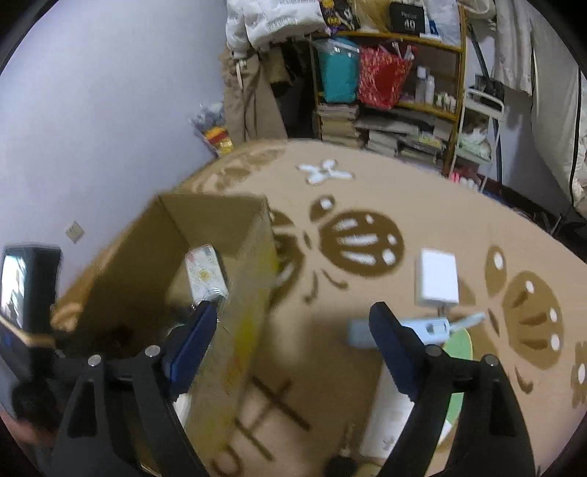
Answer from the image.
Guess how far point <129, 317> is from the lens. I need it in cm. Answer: 19.5cm.
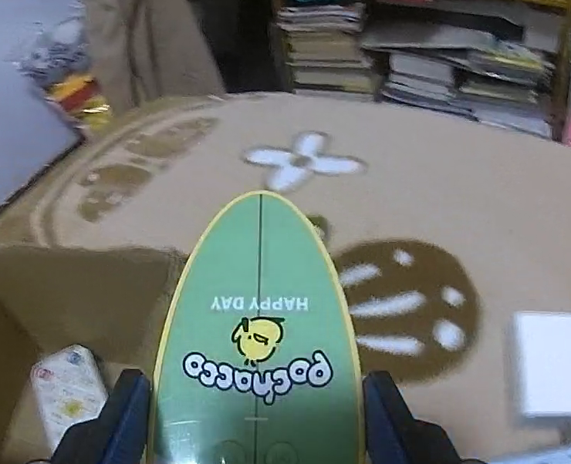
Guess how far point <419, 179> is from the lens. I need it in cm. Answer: 38.6cm.
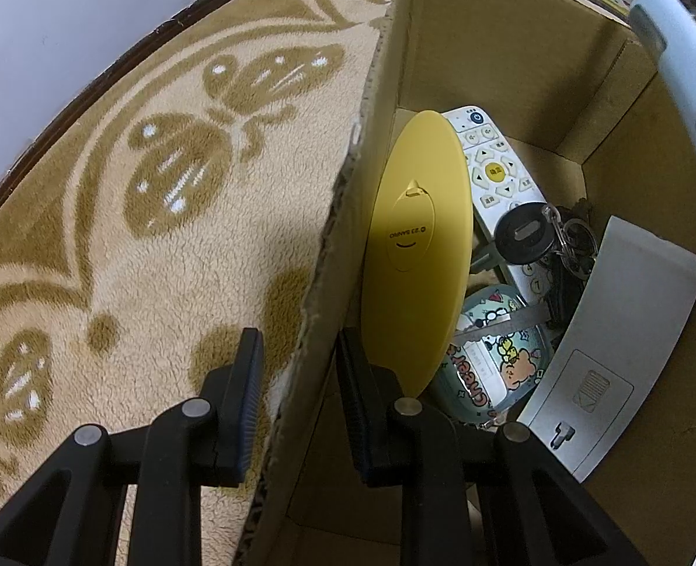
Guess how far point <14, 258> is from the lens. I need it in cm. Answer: 18.7cm.
